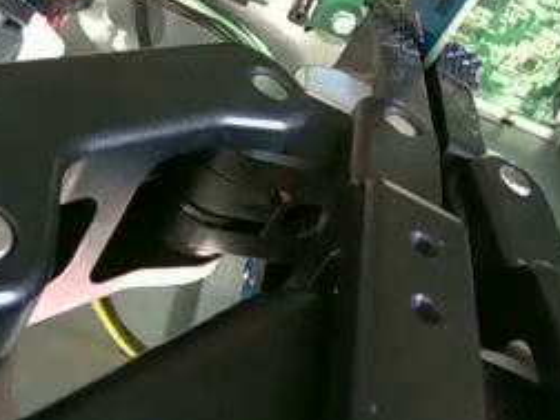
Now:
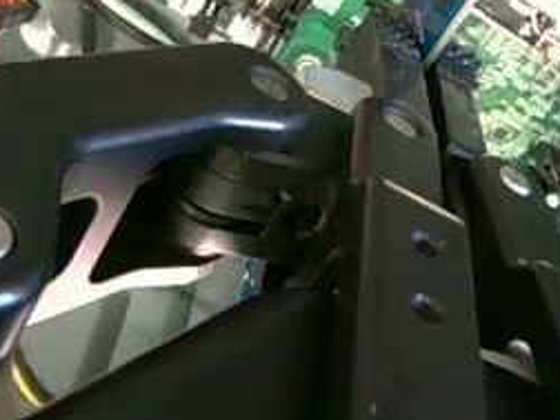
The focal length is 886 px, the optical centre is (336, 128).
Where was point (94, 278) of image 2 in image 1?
on the gripper
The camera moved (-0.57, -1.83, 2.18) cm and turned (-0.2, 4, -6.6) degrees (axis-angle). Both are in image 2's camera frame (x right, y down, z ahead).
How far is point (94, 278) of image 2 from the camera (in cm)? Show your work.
Match in image 1: it moves with the camera, so can't triangulate
Depth ≈ 10.1 cm
